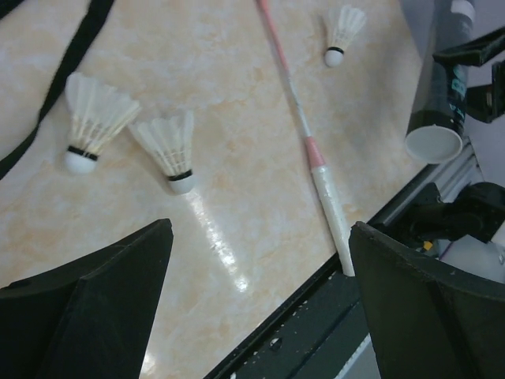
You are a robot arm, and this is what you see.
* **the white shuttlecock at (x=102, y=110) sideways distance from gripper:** 13.5 centimetres left
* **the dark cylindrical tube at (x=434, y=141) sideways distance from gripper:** 22.1 centimetres right
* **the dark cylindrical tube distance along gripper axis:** 21.6 centimetres
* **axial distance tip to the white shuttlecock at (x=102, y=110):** 13.9 centimetres
